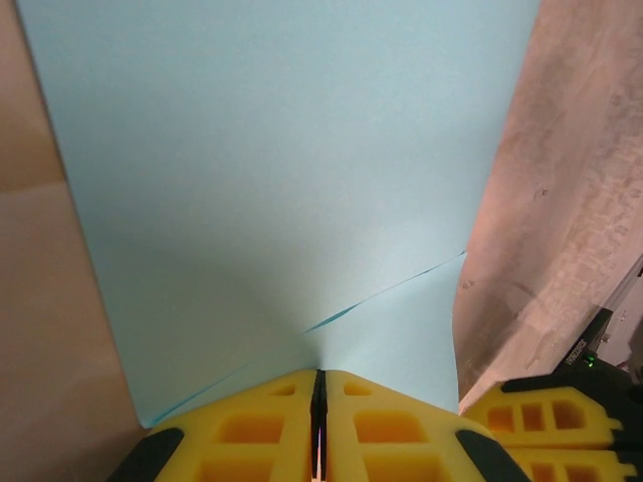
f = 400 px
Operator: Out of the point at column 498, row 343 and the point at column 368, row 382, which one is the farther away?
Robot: As for the point at column 498, row 343 and the point at column 368, row 382, the farther away is the point at column 498, row 343.
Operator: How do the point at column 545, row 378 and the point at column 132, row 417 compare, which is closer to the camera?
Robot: Of the point at column 545, row 378 and the point at column 132, row 417, nearest the camera position is the point at column 132, row 417.
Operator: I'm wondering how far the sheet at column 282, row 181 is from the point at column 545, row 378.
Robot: In the real scene, the point at column 545, row 378 and the sheet at column 282, row 181 are separated by 145 millimeters, point to point.
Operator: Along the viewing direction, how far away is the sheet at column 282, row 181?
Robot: Relative to the camera, the sheet at column 282, row 181 sits at a depth of 66 millimeters.
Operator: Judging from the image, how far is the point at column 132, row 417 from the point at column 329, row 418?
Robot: The 3D distance between the point at column 132, row 417 and the point at column 329, row 418 comes to 32 millimeters.
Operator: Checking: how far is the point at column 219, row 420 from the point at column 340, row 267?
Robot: The point at column 340, row 267 lies at a distance from the point at column 219, row 420 of about 37 millimeters.
